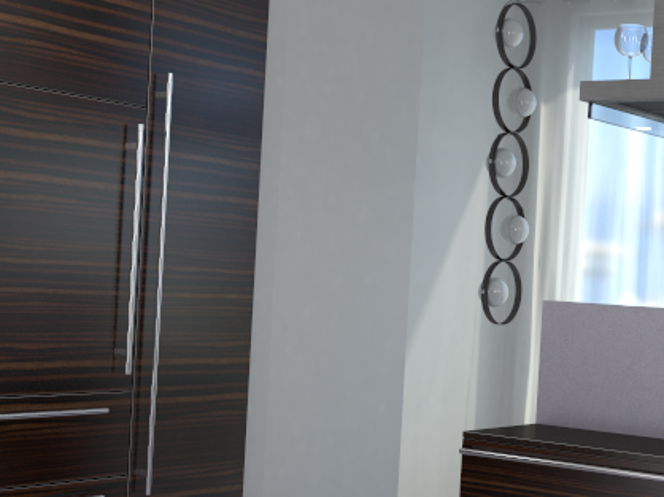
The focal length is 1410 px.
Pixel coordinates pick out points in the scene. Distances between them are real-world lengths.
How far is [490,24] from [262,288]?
3365 mm

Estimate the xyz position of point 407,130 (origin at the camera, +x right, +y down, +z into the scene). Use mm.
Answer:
(343, -529, 6383)

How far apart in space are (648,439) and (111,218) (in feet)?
6.54

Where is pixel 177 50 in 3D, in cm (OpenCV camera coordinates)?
(-55, -71, 519)

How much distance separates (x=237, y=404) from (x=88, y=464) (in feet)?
2.45

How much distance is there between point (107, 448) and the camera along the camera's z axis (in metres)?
4.99

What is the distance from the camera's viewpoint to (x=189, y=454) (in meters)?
5.30

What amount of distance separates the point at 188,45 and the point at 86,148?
61cm

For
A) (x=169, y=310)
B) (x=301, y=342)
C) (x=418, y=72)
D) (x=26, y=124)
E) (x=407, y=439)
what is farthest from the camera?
(x=407, y=439)

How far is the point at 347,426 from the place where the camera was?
612cm

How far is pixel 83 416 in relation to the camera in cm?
491

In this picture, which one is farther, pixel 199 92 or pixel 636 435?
pixel 199 92

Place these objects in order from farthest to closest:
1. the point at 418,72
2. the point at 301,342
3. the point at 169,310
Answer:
the point at 418,72 → the point at 301,342 → the point at 169,310

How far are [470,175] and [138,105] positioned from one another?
11.8ft

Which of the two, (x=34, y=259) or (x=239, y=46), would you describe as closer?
(x=34, y=259)

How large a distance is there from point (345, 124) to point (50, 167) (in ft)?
5.33

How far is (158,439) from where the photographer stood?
5.17 metres

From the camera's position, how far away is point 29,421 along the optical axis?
4.73 m

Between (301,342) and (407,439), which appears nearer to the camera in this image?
(301,342)

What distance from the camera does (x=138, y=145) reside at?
197 inches

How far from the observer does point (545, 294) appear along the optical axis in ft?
27.6

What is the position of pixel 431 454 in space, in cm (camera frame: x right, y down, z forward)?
(57, 120, 811)

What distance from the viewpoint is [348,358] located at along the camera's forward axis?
6.11 m
